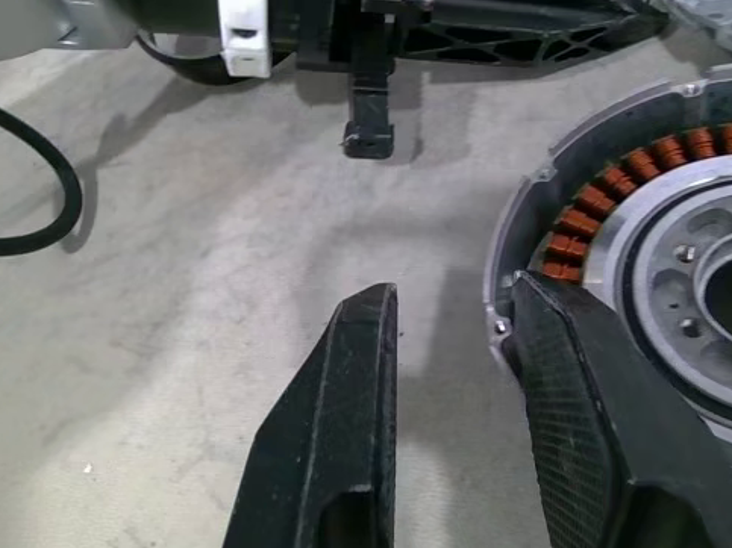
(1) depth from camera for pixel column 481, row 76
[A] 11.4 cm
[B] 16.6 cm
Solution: B
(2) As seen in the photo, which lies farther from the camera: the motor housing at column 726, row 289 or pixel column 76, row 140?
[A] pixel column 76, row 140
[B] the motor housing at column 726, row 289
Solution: A
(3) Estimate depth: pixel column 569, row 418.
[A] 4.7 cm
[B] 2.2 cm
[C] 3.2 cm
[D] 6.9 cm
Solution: D
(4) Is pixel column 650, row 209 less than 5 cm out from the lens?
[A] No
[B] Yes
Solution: A
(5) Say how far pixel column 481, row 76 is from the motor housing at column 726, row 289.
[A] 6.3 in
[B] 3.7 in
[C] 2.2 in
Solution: B
